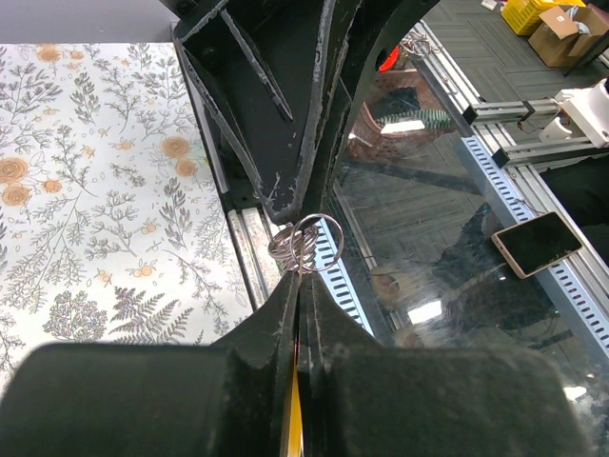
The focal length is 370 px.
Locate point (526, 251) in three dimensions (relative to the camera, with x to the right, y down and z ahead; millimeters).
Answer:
(346, 28, 576)

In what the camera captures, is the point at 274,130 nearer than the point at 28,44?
Yes

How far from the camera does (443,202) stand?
0.611 m

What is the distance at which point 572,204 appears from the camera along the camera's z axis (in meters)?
0.729

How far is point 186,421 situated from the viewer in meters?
0.030

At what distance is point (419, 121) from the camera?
70.2cm

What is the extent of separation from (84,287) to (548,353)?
1.992 ft

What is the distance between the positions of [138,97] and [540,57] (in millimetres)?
3347

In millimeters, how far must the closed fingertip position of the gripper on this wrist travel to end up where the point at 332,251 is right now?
360

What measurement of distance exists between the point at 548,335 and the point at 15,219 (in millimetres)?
716

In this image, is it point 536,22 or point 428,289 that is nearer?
point 428,289

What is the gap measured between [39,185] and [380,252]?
1.483 ft

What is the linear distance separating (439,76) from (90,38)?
0.678m

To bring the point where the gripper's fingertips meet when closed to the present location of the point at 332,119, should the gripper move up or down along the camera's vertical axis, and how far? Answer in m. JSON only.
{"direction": "up", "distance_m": 0.063}

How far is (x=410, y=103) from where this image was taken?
0.722 metres

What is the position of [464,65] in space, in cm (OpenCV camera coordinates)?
(111.6, -119.0, 258.7)

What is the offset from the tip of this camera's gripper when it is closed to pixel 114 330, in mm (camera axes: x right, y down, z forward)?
(-203, 86, 246)

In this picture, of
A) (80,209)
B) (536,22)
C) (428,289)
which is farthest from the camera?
(536,22)

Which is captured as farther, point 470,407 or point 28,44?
point 28,44

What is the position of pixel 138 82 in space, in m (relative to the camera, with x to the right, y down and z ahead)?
(-0.265, -0.239, 0.577)

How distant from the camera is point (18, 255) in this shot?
1.341 feet

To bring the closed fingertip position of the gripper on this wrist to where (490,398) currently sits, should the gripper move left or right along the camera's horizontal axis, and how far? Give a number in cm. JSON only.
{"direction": "right", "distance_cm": 1.9}

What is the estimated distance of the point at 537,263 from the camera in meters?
0.570

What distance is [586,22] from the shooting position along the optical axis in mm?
2630

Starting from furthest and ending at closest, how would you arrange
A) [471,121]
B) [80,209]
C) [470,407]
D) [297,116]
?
[471,121] > [80,209] > [297,116] > [470,407]

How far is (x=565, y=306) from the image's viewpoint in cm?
56.3

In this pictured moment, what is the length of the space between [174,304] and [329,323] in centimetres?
37.3
